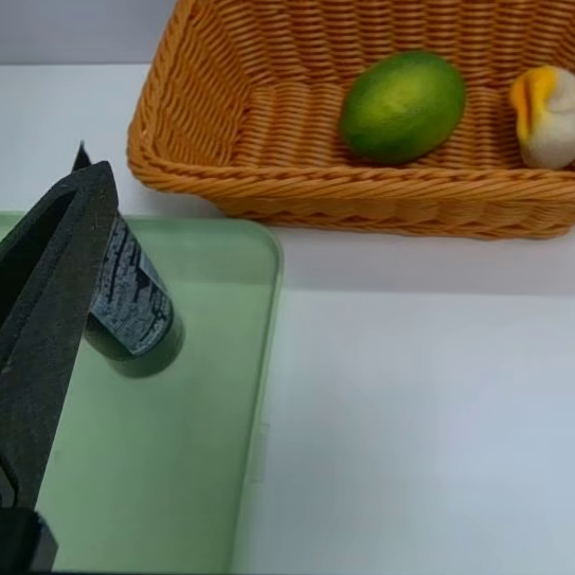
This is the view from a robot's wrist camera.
gripper aperture needed for the green fruit at (407, 95) (centimeters)?

8.1 centimeters.

I'd like the distance from the camera to the green fruit at (407, 95). Give it in centimeters.

41.2 centimeters.

What's the range from the camera to the green tray at (143, 485) (centimeters)?

35.3 centimeters.

